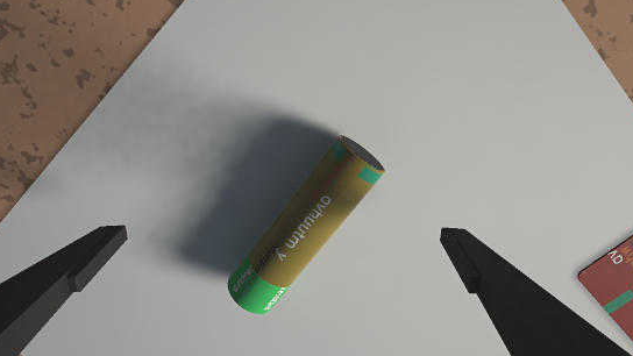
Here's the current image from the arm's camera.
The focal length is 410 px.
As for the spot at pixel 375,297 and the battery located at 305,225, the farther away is the spot at pixel 375,297.
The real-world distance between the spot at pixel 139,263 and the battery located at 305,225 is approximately 70 mm.
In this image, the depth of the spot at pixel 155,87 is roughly 130 mm.
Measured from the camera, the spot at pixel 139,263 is 152 mm away.
